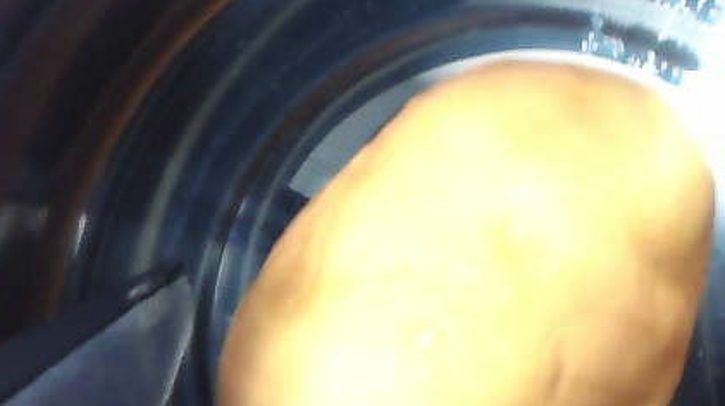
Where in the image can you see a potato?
(474, 289)
